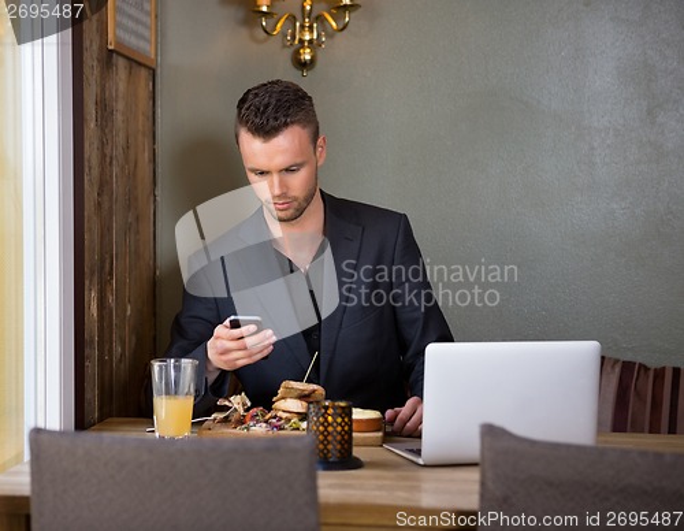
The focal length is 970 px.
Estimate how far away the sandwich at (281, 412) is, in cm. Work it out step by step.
Endpoints: (218, 403), (325, 397)
Real size ≈ 24.7 cm
Size in the image = √((325 − 218)² + (403 − 397)²) = 107 px
Depth = focal length × real size ÷ size in the image = 970 × 24.7 ÷ 107 = 223.9 cm
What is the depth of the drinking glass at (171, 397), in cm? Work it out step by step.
Endpoints: (174, 358), (174, 437)
Real size ≈ 16.8 cm
Size in the image = 437 − 358 = 79 px
Depth = focal length × real size ÷ size in the image = 970 × 16.8 ÷ 79 = 206.3 cm
